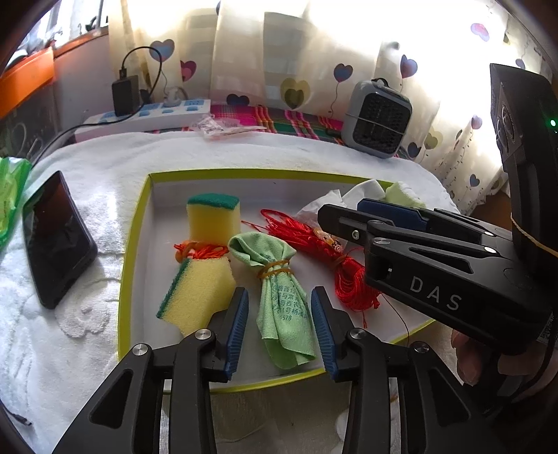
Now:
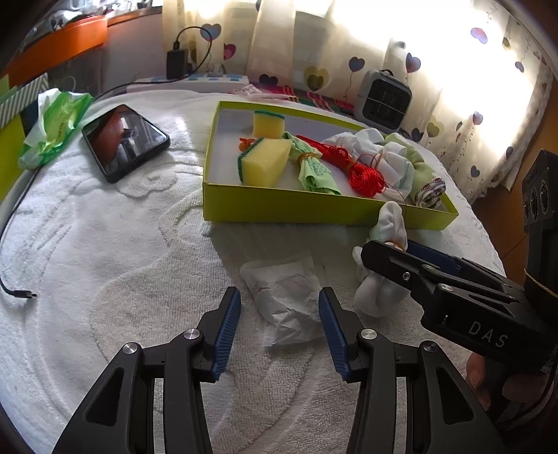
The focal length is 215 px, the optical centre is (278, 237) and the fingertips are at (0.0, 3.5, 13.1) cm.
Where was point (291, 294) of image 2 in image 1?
out of view
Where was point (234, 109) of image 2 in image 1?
[172, 181]
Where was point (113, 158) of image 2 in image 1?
[46, 269]
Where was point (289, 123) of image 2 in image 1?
[253, 188]
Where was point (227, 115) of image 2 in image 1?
[165, 190]
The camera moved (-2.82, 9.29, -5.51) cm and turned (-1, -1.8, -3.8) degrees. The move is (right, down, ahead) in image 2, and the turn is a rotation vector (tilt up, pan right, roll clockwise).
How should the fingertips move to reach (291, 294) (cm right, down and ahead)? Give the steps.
Match in image 1: out of view, so can't triangulate
Estimated depth: about 12.3 cm
Right of the camera = (x - centre x) * depth / focal length = (291 - 278) * 12.3 / 215 = 0.7 cm
Down from the camera = (y - centre y) * depth / focal length = (294 - 237) * 12.3 / 215 = 3.3 cm
From the fingertips = (right, down, depth) - fingertips = (0.7, 3.3, 12.3) - (0.0, 3.5, 13.1) = (0.7, -0.2, -0.8) cm
Is that point where the fingertips would close? yes
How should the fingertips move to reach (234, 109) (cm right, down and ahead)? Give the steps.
Match in image 1: (172, 181)
Lens distortion: too large to triangulate
Estimated depth: about 20.9 cm
Right of the camera: about -4.9 cm
Down from the camera: about -14.5 cm
From the fingertips = (right, down, depth) - fingertips = (-4.9, -14.5, 20.9) - (0.0, 3.5, 13.1) = (-4.9, -18.0, 7.8) cm
Is that point where the fingertips would close? no
